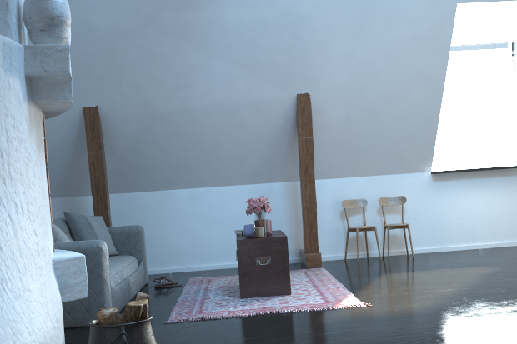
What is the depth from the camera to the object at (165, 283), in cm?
723.9
